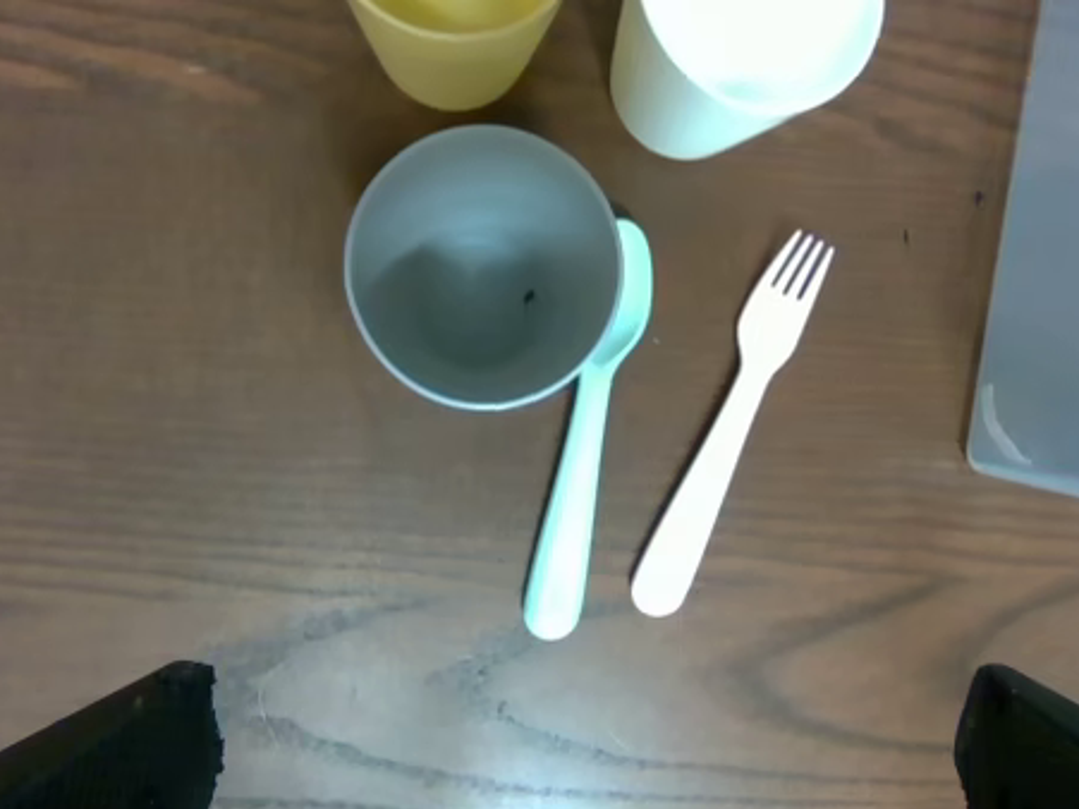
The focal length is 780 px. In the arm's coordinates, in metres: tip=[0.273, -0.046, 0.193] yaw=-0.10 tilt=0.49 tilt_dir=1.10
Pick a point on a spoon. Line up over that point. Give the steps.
Spoon: at (563, 549)
Where the gripper would land: (473, 517)
Gap right in the image ~ 0.034 m
Gap up in the image ~ -0.013 m
Image right, in the arm's axes = (cos(yaw), sin(yaw)) = (cos(-0.10), sin(-0.10)) = (0.995, -0.100)
Image up, in the arm's axes = (-sin(yaw), cos(yaw)) = (0.100, 0.995)
Move = gap right * image right + gap up * image up = 0.034 * (0.995, -0.100) + (-0.013) * (0.100, 0.995) = (0.033, -0.016) m
New position = tip + move = (0.273, -0.046) + (0.033, -0.016) = (0.306, -0.062) m
Distance to move = sqrt(0.033**2 + (-0.016)**2) = 0.037 m
Already lined up (within 0.02 m)? 0.037 >= 0.02, so no
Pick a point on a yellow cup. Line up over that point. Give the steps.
Yellow cup: at (453, 46)
Where the gripper would land: (473, 517)
Gap right in the image ~ -0.011 m
Gap up in the image ~ 0.142 m
Image right, in the arm's axes = (cos(yaw), sin(yaw)) = (cos(-0.10), sin(-0.10)) = (0.995, -0.100)
Image up, in the arm's axes = (-sin(yaw), cos(yaw)) = (0.100, 0.995)
Move = gap right * image right + gap up * image up = -0.011 * (0.995, -0.100) + 0.142 * (0.100, 0.995) = (0.003, 0.142) m
New position = tip + move = (0.273, -0.046) + (0.003, 0.142) = (0.276, 0.096) m
Distance to move = sqrt(0.003**2 + 0.142**2) = 0.142 m
Already lined up (within 0.02 m)? 0.142 >= 0.02, so no
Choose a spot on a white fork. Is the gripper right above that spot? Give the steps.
White fork: at (781, 300)
Where the gripper would land: (473, 517)
Gap right in the image ~ 0.121 m
Gap up in the image ~ 0.087 m
Image right, in the arm's axes = (cos(yaw), sin(yaw)) = (cos(-0.10), sin(-0.10)) = (0.995, -0.100)
Image up, in the arm's axes = (-sin(yaw), cos(yaw)) = (0.100, 0.995)
Move = gap right * image right + gap up * image up = 0.121 * (0.995, -0.100) + 0.087 * (0.100, 0.995) = (0.129, 0.074) m
New position = tip + move = (0.273, -0.046) + (0.129, 0.074) = (0.402, 0.028) m
Distance to move = sqrt(0.129**2 + 0.074**2) = 0.149 m
Lined up (within 0.02 m)? 0.149 >= 0.02, so no
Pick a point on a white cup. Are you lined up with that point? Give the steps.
White cup: at (728, 63)
Where the gripper would land: (473, 517)
Gap right in the image ~ 0.066 m
Gap up in the image ~ 0.138 m
Image right, in the arm's axes = (cos(yaw), sin(yaw)) = (cos(-0.10), sin(-0.10)) = (0.995, -0.100)
Image up, in the arm's axes = (-sin(yaw), cos(yaw)) = (0.100, 0.995)
Move = gap right * image right + gap up * image up = 0.066 * (0.995, -0.100) + 0.138 * (0.100, 0.995) = (0.079, 0.131) m
New position = tip + move = (0.273, -0.046) + (0.079, 0.131) = (0.352, 0.085) m
Distance to move = sqrt(0.079**2 + 0.131**2) = 0.153 m
Lined up (within 0.02 m)? 0.153 >= 0.02, so no
